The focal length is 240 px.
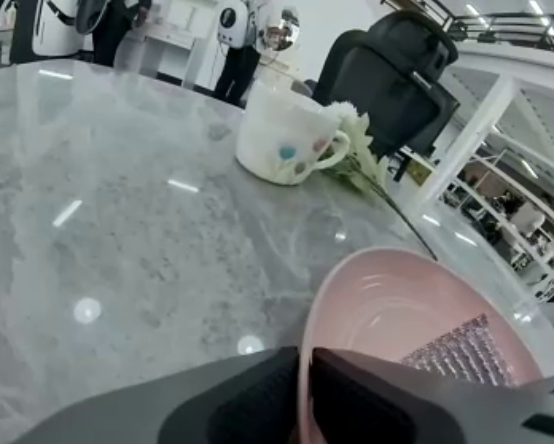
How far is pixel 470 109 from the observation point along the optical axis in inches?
143.67

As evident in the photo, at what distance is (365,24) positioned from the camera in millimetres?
2662

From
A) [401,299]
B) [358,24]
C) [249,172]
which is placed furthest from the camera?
[358,24]

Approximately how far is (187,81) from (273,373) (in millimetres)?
3566

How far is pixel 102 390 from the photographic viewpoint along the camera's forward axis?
0.073m

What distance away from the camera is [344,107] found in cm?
36.5

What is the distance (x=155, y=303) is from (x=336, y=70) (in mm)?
690

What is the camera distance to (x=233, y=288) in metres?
0.138

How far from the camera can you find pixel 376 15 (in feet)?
10.710

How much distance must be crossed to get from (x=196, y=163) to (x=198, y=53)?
3.385 metres

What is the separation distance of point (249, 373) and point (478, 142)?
12.481 ft

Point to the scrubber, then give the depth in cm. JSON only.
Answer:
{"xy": [465, 349], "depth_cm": 10.1}

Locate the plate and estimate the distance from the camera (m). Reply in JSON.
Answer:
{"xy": [401, 304], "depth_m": 0.164}

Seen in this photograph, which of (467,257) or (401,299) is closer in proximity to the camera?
(401,299)

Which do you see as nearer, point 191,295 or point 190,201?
point 191,295

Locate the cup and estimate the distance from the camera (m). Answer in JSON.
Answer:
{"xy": [285, 142], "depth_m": 0.227}

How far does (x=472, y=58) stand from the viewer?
2574mm

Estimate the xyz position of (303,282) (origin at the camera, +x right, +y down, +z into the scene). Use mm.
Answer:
(18, 42, 163)

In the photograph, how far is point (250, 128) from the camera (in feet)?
0.768

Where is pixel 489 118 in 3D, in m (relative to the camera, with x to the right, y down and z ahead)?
(2.719, -1.392, 2.305)
